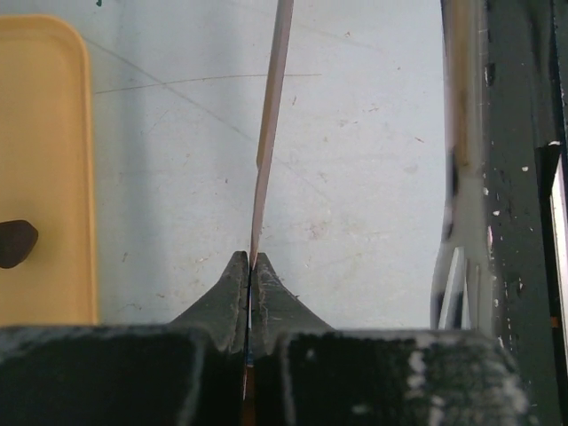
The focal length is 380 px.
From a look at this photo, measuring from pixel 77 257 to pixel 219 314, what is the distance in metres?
0.216

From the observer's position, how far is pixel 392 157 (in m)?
0.283

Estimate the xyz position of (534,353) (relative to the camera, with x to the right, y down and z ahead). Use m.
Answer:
(0.179, 0.101, 0.285)

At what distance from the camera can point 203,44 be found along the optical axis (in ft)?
0.894

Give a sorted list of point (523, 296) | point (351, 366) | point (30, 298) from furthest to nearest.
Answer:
point (523, 296) > point (30, 298) > point (351, 366)

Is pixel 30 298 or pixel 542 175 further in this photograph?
pixel 542 175

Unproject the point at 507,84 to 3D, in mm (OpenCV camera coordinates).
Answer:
(162, -94, 290)

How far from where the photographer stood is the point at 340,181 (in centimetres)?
27.9

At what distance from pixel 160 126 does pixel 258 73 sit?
8.1 centimetres

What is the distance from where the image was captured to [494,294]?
0.284 meters

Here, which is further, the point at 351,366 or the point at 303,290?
the point at 303,290

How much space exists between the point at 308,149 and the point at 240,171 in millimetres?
51

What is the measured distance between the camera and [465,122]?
0.288 m

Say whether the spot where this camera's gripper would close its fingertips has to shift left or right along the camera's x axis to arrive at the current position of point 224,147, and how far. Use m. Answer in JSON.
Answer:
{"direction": "left", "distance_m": 0.029}

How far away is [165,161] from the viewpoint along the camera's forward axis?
0.267 m

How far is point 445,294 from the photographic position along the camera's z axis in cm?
28.3

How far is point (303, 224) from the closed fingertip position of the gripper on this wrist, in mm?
130

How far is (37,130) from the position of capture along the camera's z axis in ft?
0.842

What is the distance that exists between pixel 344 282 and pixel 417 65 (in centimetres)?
16.8

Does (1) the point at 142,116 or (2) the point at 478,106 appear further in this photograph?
(2) the point at 478,106

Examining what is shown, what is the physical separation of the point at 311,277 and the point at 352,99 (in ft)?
0.433

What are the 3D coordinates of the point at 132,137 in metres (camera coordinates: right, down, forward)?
(-0.109, -0.054, 0.265)

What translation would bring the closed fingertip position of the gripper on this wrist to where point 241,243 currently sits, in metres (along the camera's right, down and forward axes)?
(-0.017, 0.004, 0.122)

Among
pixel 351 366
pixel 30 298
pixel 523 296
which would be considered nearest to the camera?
pixel 351 366

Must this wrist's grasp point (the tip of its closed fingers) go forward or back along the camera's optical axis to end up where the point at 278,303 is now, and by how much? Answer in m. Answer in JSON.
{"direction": "back", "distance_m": 0.056}

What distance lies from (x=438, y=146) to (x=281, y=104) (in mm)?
119

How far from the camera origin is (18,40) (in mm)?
257
